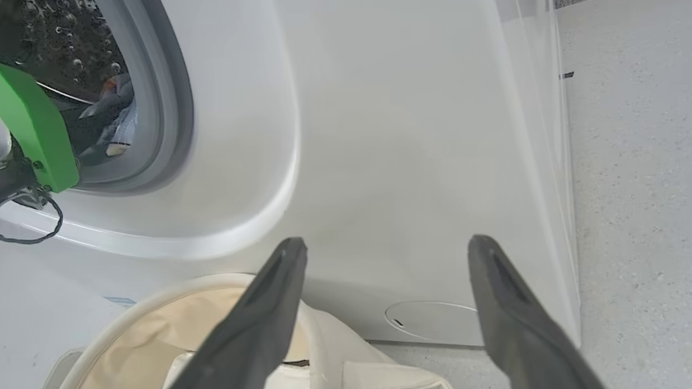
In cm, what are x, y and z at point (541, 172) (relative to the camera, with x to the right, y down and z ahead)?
(9.4, -1.1, 18.6)

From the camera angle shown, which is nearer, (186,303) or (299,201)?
(299,201)

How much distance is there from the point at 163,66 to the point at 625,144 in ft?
1.709

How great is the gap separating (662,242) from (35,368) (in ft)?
3.356

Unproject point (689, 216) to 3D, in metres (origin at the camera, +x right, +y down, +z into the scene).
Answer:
(0.367, 0.024, 0.392)

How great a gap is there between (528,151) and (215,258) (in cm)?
28.3

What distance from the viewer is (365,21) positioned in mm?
143

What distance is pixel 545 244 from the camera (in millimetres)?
222

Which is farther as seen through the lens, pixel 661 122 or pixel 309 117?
pixel 661 122

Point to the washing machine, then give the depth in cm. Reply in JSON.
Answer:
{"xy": [373, 101], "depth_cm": 17.1}

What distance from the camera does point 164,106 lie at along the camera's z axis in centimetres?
24.2

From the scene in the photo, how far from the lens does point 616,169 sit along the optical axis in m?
0.465

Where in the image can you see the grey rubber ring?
(171, 83)

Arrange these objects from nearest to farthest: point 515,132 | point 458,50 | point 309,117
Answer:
point 458,50 → point 515,132 → point 309,117

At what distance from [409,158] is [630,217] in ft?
1.222

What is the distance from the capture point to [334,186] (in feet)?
0.751

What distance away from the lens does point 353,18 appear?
14.3 cm

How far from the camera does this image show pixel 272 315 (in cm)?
8.4

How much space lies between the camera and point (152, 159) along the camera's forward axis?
11.68 inches
